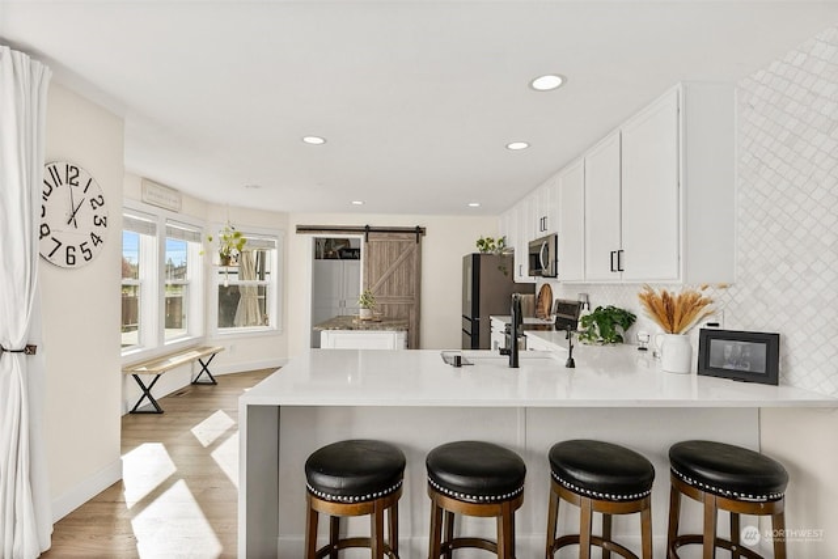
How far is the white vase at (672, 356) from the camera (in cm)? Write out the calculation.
Edges: (674, 334), (674, 373)
Real span ≈ 19.6 cm
Span in pixels = 373 - 334 = 39 px
Focal length ≈ 410 px
Distance = focal length * real span / span in pixels = 410 * 19.6 / 39 = 206.1 cm
